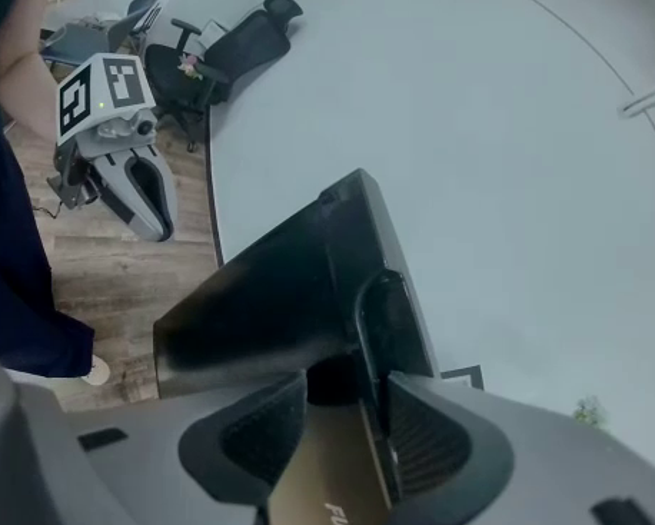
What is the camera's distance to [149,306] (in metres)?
0.913

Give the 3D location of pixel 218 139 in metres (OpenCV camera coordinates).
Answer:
(-0.817, -0.904, 1.406)

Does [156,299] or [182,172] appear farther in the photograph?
[182,172]

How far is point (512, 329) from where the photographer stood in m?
0.477

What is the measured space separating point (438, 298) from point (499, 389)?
0.358 m

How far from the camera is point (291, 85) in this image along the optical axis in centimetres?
98.6

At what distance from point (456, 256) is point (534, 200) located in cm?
28.5

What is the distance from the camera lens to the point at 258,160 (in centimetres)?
110.5

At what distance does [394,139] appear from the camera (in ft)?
2.235

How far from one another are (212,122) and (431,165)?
1.746 m

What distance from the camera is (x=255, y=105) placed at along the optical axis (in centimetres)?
116.3

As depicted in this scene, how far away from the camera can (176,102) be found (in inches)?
45.70

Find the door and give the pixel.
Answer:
(263, 309)

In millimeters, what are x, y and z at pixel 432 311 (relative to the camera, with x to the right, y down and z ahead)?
(328, 153, 618)

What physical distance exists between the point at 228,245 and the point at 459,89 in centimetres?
134.5

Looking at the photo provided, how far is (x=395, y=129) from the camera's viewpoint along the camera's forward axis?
2.217 ft

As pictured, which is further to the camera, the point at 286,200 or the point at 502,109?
the point at 286,200

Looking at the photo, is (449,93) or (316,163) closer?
(449,93)
